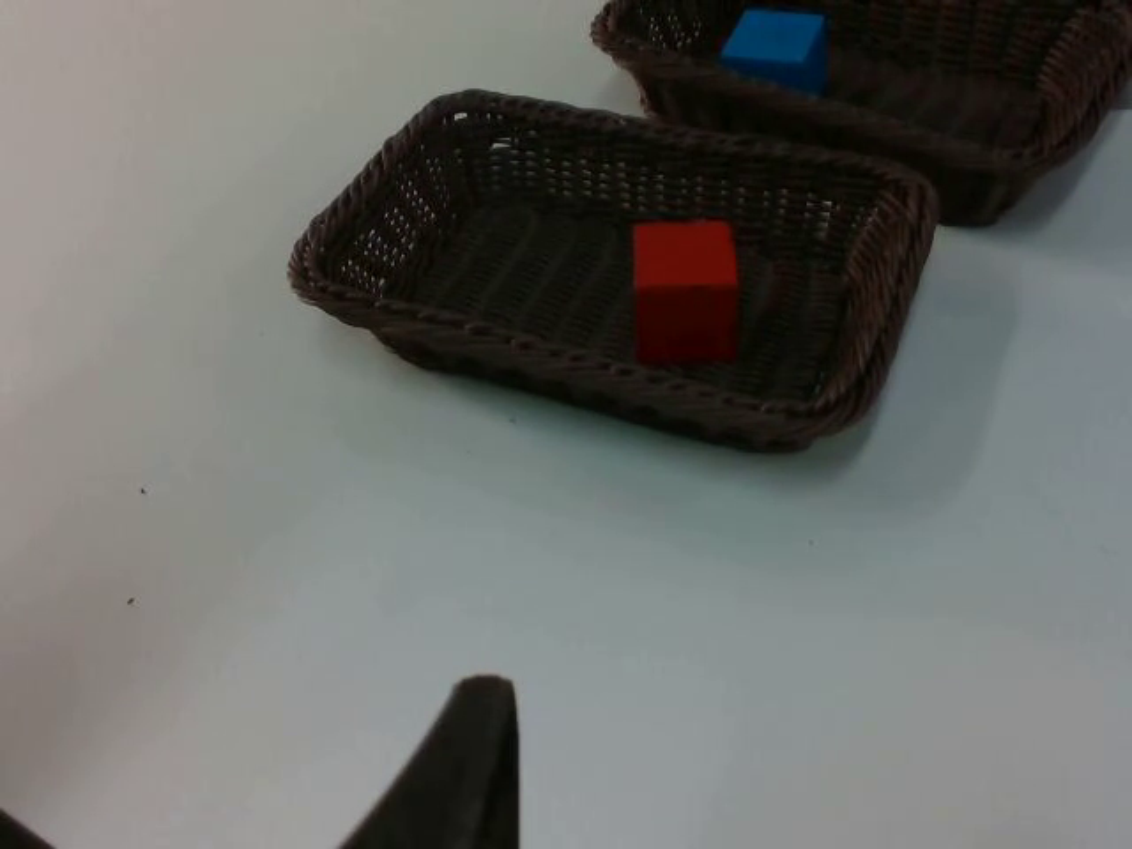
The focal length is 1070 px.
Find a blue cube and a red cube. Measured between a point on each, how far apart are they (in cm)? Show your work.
Blue cube: pixel (777, 41), depth ~ 63.0 cm
Red cube: pixel (685, 289), depth ~ 50.2 cm
Difference in the image plane ~ 17.6 cm
Depth difference = 63.0 - 50.2 = 12.8 cm
Straight-line distance = sqrt(difference in the image plane**2 + depth difference**2) = sqrt(17.6**2 + 12.8**2) = 21.8 cm
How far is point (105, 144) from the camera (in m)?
0.73
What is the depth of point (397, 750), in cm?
42.0
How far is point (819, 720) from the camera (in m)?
0.42
